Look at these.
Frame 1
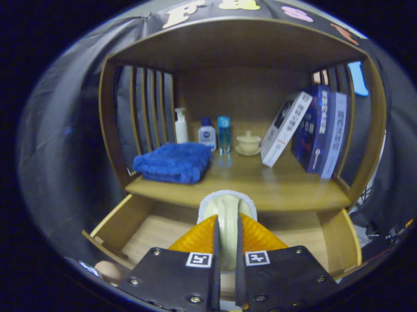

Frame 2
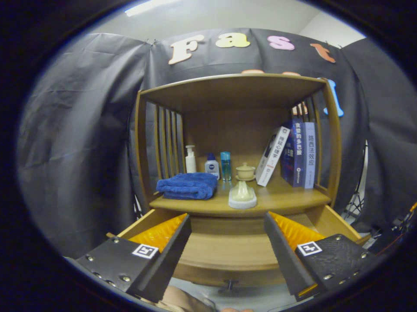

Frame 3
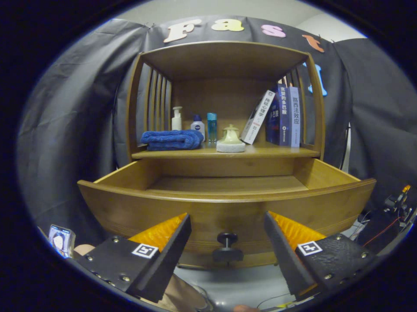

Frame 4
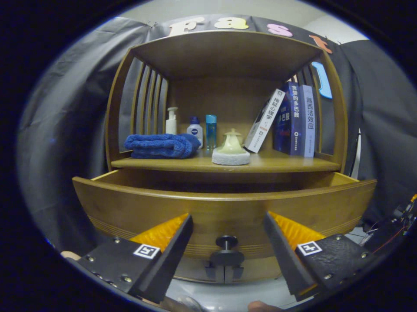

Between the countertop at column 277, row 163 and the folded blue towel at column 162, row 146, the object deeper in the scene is the folded blue towel.
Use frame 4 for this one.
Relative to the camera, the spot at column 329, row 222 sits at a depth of 124 mm.
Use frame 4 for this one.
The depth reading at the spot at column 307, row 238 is 70 mm.
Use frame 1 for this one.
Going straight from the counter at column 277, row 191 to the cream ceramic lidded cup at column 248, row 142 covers 205 mm.
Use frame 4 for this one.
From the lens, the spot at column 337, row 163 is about 224 mm away.
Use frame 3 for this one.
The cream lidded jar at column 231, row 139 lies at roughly 344 mm from the camera.
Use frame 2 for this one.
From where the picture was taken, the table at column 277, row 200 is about 344 mm away.
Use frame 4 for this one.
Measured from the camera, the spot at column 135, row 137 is 330 mm away.
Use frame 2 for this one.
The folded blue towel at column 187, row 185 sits 409 mm from the camera.
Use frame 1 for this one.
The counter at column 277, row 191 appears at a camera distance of 265 mm.
